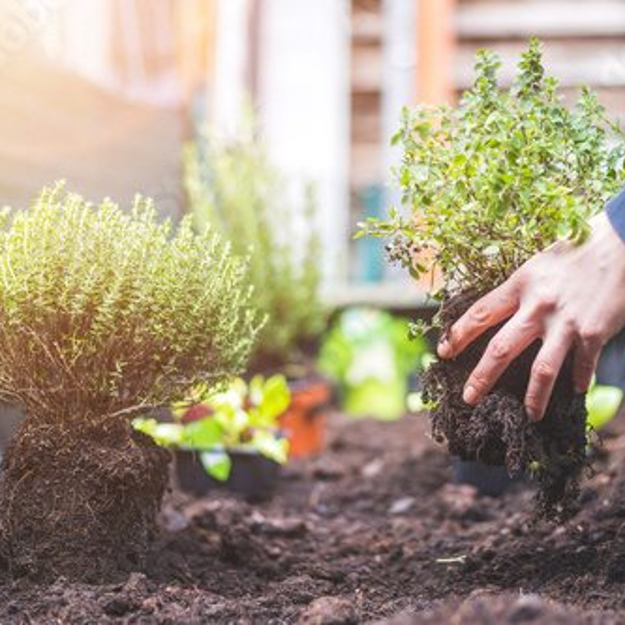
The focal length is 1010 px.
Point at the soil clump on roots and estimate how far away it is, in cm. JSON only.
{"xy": [509, 419], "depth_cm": 71.1}
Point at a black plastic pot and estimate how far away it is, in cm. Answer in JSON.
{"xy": [241, 473], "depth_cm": 107.5}
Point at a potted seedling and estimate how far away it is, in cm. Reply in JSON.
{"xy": [494, 231], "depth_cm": 73.7}
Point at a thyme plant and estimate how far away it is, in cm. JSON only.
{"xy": [104, 310], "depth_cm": 70.7}
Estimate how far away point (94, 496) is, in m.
0.737
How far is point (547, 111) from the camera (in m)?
0.737
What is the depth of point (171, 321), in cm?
74.0
